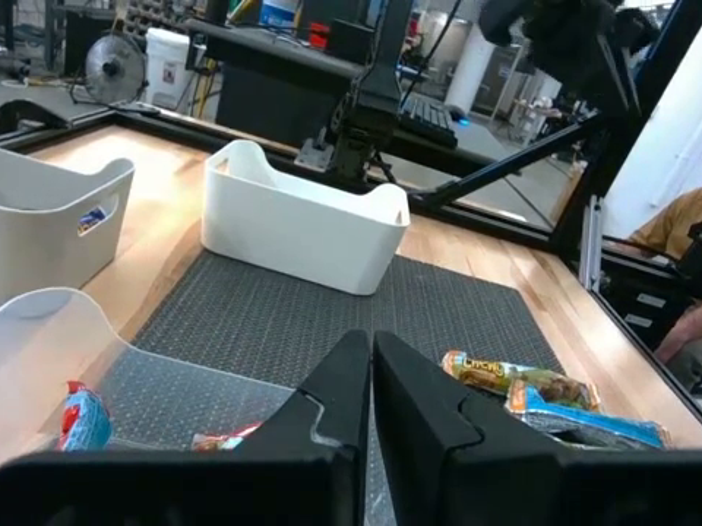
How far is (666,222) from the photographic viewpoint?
63.29 inches

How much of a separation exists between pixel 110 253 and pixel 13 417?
0.636 feet

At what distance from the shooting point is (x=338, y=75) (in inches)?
40.24

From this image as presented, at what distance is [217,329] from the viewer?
376 mm

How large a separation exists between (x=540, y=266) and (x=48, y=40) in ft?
13.401

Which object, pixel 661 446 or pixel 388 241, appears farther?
pixel 388 241

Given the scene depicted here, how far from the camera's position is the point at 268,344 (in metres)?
0.380

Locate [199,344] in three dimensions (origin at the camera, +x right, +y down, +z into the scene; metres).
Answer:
(-0.116, 0.062, 0.355)

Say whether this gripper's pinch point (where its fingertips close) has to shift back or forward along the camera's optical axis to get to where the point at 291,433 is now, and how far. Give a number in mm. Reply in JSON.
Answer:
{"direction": "back", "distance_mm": 49}

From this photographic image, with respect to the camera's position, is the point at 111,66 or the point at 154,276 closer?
the point at 154,276

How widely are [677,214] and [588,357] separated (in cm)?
132.7

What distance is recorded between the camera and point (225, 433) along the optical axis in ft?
0.921

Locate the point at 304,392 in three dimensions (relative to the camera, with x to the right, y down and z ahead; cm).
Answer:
(-0.7, 2.0, 7.3)

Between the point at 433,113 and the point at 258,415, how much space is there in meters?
0.947

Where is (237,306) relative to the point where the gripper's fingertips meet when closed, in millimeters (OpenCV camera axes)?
(-104, 18, 302)

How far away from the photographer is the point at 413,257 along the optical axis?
62.0 cm

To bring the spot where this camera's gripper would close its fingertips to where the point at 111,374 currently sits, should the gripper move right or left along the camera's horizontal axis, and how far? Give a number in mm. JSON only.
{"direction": "left", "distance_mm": 154}

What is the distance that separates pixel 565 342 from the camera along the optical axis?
541mm

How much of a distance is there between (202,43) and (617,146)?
91.2 centimetres

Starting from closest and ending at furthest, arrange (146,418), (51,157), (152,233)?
(146,418) → (152,233) → (51,157)

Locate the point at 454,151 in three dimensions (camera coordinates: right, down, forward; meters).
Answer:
(0.217, -0.237, 1.017)

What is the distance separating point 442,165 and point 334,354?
0.985 metres

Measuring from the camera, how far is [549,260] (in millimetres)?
758

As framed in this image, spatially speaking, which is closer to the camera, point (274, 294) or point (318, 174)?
point (274, 294)

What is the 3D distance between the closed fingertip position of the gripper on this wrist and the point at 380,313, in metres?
0.368

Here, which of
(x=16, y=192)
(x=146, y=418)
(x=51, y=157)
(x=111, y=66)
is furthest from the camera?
(x=111, y=66)

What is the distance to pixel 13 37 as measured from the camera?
3.559 metres
